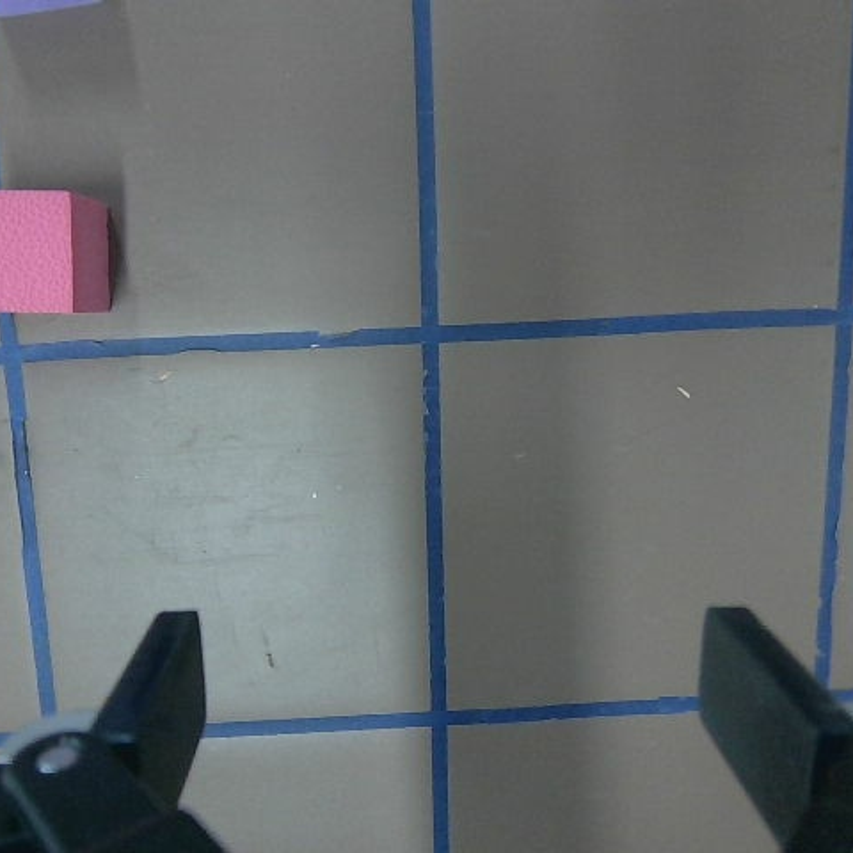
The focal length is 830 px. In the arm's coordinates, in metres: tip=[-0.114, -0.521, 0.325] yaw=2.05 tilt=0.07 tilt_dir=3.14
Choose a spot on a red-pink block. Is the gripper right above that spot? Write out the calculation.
Red-pink block: pixel (27, 247)
Spot straight below the gripper: (406, 409)
Gap right in the image: about -0.186 m
Gap up in the image: about 0.090 m
Image right, in the arm's axes = (cos(yaw), sin(yaw)) = (cos(2.05), sin(2.05)) = (-0.461, 0.887)
Image up, in the arm's axes = (-sin(yaw), cos(yaw)) = (-0.887, -0.461)
Move = gap right * image right + gap up * image up = -0.186 * (-0.461, 0.887) + 0.090 * (-0.887, -0.461) = (0.006, -0.206) m
New position = tip + move = (-0.114, -0.521) + (0.006, -0.206) = (-0.108, -0.727) m
Length of the move = sqrt(0.006^2 + (-0.206)^2) = 0.206 m
Lined up (within 0.02 m)? 0.206 >= 0.02, so no
